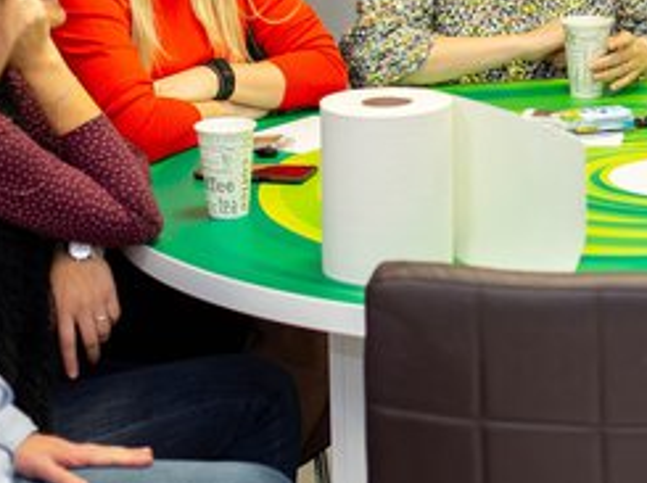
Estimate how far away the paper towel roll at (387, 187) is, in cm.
223.0
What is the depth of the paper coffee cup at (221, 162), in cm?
252.1
